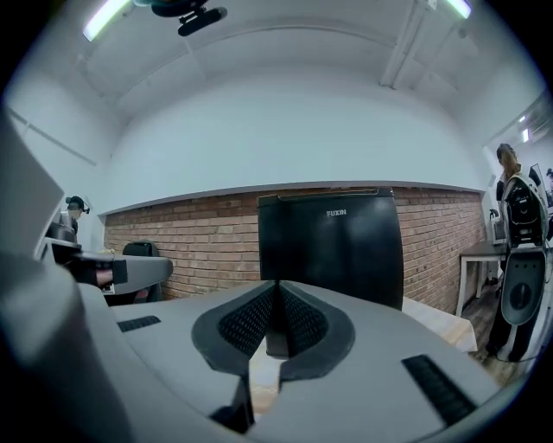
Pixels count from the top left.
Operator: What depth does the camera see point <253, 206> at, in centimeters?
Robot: 86.0 centimeters
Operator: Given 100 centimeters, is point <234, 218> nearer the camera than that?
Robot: yes
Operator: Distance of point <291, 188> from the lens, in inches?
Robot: 31.0 inches
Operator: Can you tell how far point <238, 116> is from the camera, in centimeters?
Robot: 87.5 centimeters
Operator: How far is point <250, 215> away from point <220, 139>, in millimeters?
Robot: 606 millimeters
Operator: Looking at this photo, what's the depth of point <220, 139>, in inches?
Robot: 32.9 inches
